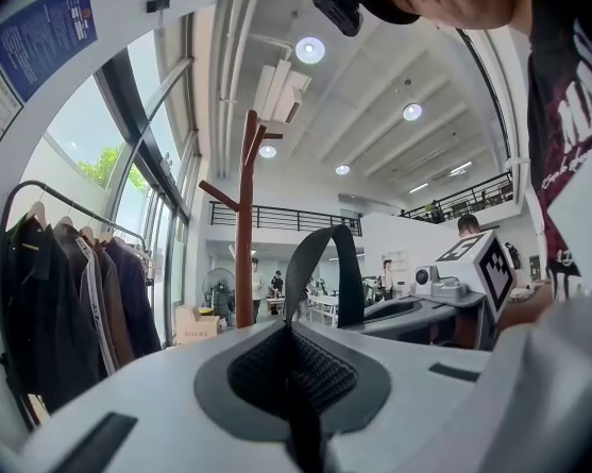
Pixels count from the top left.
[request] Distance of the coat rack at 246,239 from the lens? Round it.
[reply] 0.3 m
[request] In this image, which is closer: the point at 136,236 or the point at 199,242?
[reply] the point at 136,236
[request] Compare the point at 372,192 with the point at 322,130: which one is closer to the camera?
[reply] the point at 322,130
